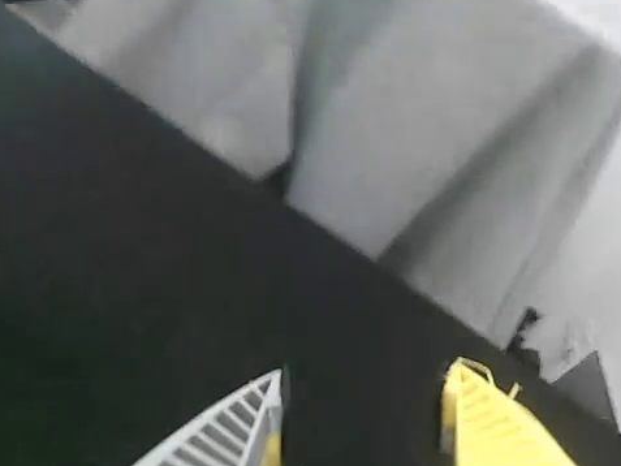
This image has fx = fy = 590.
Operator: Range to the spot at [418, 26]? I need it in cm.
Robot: The spot at [418, 26] sits about 52.7 cm away.
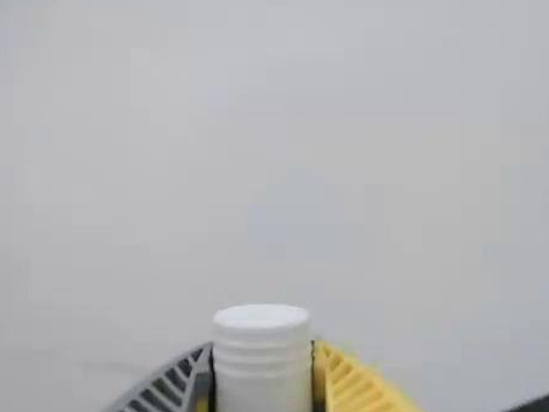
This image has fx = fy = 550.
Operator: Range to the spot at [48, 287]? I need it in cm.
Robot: The spot at [48, 287] sits about 92.4 cm away.
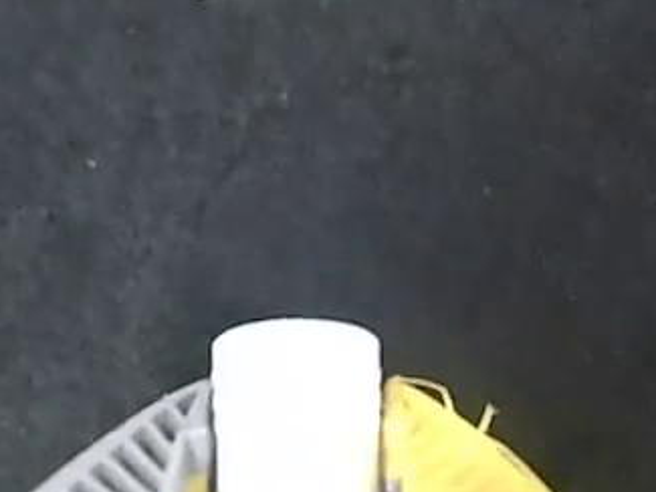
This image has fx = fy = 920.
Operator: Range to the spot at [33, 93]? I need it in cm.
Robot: The spot at [33, 93] sits about 13.3 cm away.
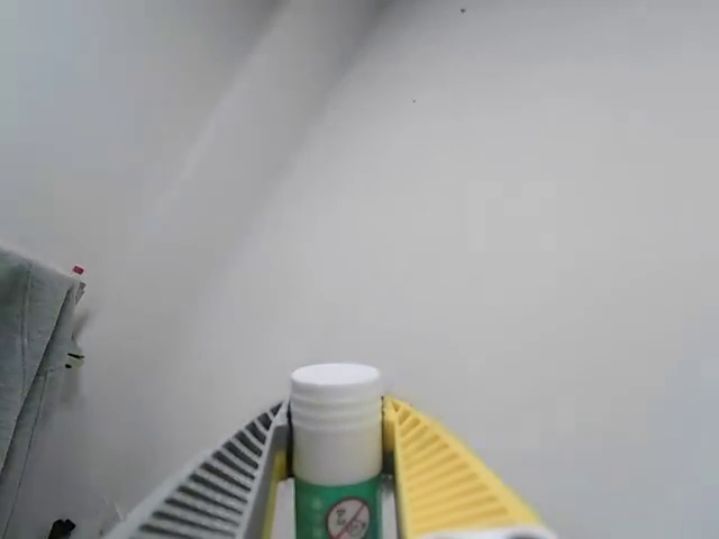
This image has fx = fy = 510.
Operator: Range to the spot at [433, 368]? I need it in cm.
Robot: The spot at [433, 368] sits about 92.1 cm away.
